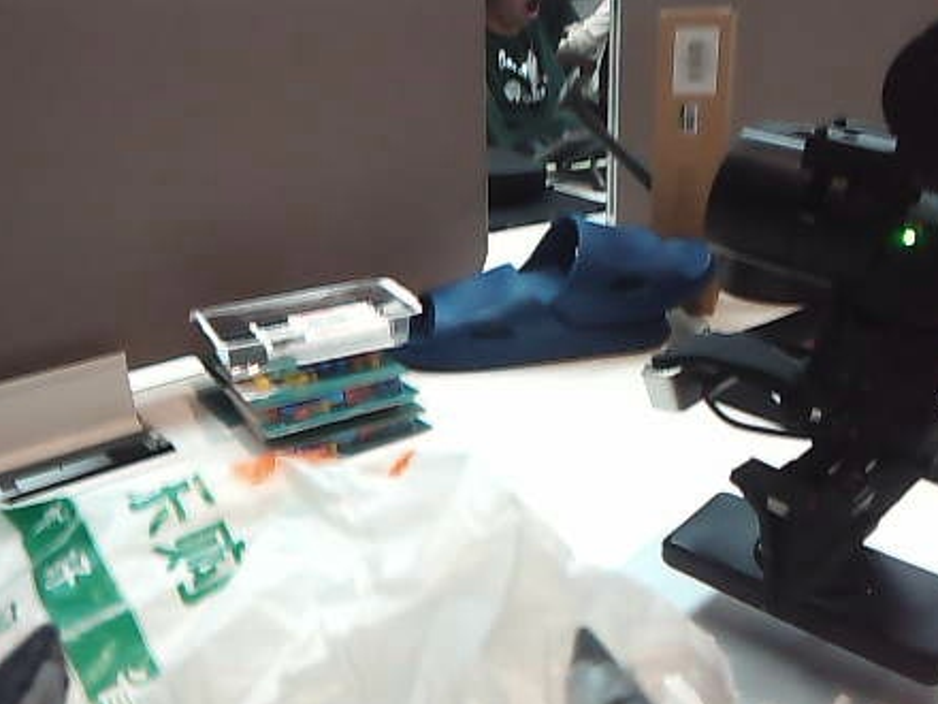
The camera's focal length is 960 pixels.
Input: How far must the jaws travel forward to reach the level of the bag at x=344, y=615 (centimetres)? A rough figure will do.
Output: 13 cm
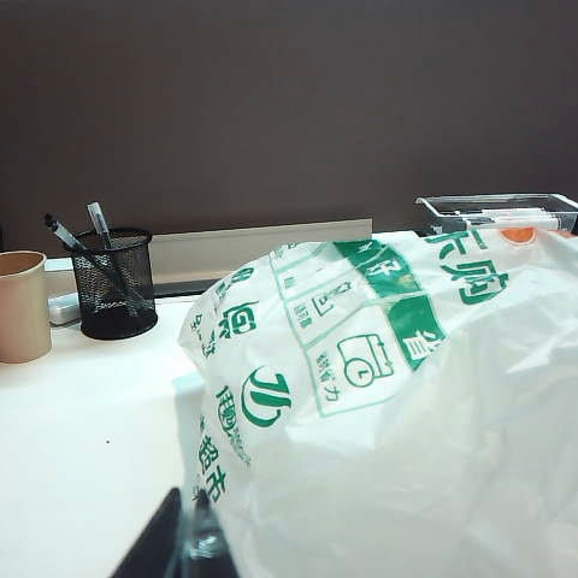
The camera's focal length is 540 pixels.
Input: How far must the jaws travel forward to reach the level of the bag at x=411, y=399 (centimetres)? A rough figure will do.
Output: 9 cm
